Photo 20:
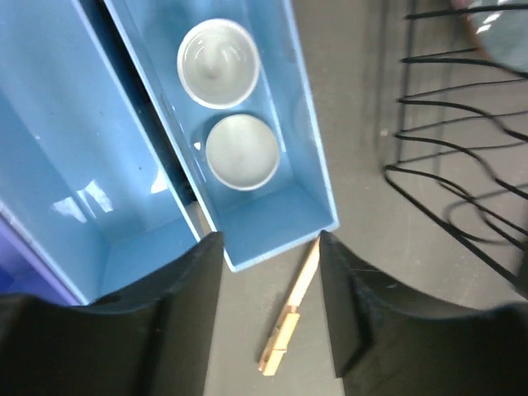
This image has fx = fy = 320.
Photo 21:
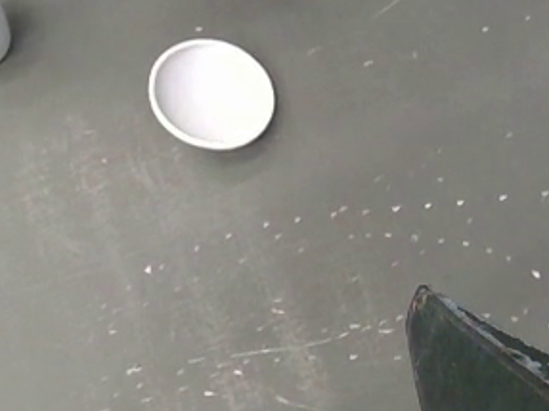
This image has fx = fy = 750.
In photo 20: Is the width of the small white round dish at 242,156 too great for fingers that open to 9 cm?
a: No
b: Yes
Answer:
a: No
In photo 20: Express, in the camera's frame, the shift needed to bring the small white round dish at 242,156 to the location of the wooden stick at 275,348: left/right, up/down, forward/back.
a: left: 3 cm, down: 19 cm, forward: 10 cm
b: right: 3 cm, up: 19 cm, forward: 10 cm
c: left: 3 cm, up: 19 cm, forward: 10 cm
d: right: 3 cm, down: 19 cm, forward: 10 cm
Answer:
d: right: 3 cm, down: 19 cm, forward: 10 cm
